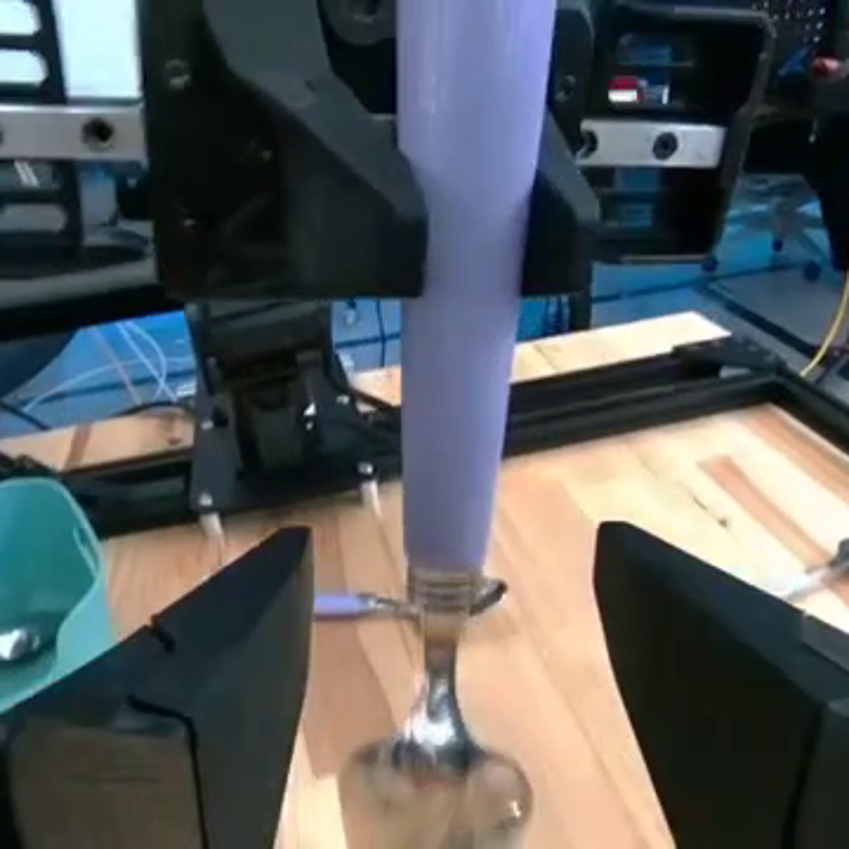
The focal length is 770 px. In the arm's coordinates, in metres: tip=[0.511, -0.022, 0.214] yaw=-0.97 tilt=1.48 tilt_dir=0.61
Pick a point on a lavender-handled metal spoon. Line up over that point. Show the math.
Lavender-handled metal spoon: pixel (338, 604)
Where the gripper would land: (461, 554)
Offset right in the picture ≈ -0.060 m
Offset up in the picture ≈ 0.246 m (measured parallel to the ground, though from here the point appears below the landing spot)
Picture right, in the arm's axes = (cos(yaw), sin(yaw)) = (cos(-0.97), sin(-0.97)) = (0.565, -0.825)
Picture up, in the arm's axes = (-sin(yaw), cos(yaw)) = (0.825, 0.565)
Move = offset right · picture right + offset up · picture up = -0.060 · (0.565, -0.825) + 0.246 · (0.825, 0.565) = (0.169, 0.188) m
Goal = tip + move = (0.511, -0.022) + (0.169, 0.188) = (0.680, 0.166) m
Distance to move = √(0.169² + 0.188²) = 0.253 m
Lined up already (within 0.02 m)? 0.253 ≥ 0.02, so no
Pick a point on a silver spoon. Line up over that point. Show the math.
Silver spoon: pixel (20, 640)
Where the gripper would land: (461, 554)
Offset right in the picture ≈ -0.237 m
Offset up in the picture ≈ 0.235 m (measured parallel to the ground, though from here the point appears below the landing spot)
Picture right, in the arm's axes = (cos(yaw), sin(yaw)) = (cos(-0.97), sin(-0.97)) = (0.565, -0.825)
Picture up, in the arm's axes = (-sin(yaw), cos(yaw)) = (0.825, 0.565)
Move = offset right · picture right + offset up · picture up = -0.237 · (0.565, -0.825) + 0.235 · (0.825, 0.565) = (0.060, 0.328) m
Goal = tip + move = (0.511, -0.022) + (0.060, 0.328) = (0.571, 0.306) m
Distance to move = √(0.060² + 0.328²) = 0.333 m
Lined up already (within 0.02 m)? 0.333 ≥ 0.02, so no
